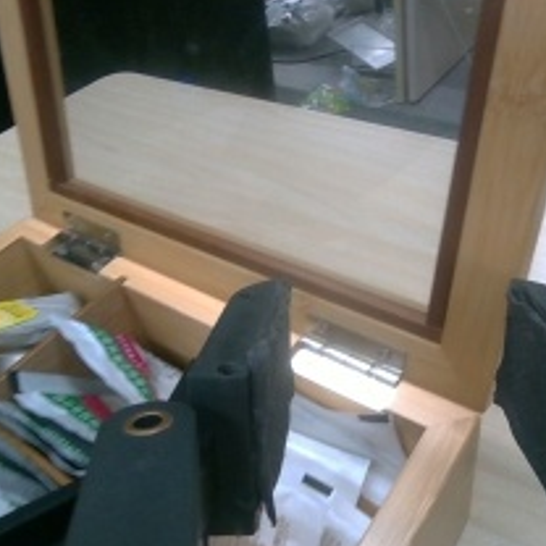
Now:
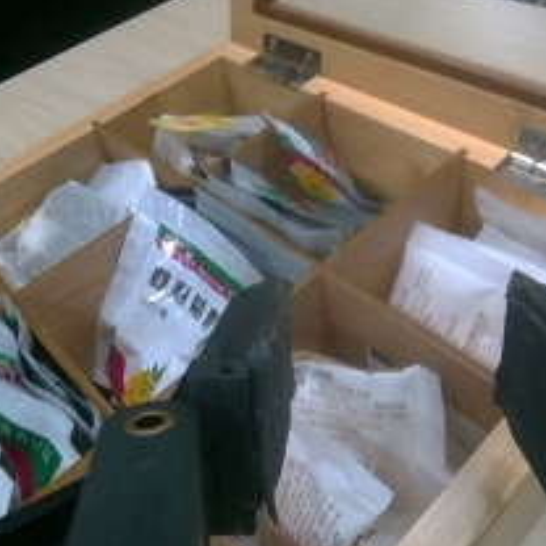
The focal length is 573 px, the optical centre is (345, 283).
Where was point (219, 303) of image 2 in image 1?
out of view
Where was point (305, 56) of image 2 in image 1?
[105, 235]
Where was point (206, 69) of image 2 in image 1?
[4, 253]
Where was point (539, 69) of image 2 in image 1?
[315, 257]
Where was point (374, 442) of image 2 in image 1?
out of view
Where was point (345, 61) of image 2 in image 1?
[142, 244]
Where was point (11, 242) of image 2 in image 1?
out of view
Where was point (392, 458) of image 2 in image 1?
out of view
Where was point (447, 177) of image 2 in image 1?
hidden
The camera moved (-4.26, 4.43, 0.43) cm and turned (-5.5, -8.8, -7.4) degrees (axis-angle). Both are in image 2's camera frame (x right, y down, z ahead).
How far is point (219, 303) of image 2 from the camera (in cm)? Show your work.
Same point in image 1: out of view, so can't triangulate
Depth by eye ≈ 18.0 cm
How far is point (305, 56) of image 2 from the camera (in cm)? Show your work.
Same point in image 1: (105, 235)
Lens distortion: small
With the camera's turn undone = (105, 235) rotated by (5.5, 8.8, 7.4) degrees = (211, 159)
Shift in y = 159 - 56 = 103 px
Pixels from centre = 159 - 283 = -124 px
Depth = (focal length · move down - pixels from centre · move ahead) / shift = (573 · 4.43 - (-124) · 0.43) / 103 = (2538.39 - (-53.32)) / 103 = 2591.71 / 103 = 25.2 cm
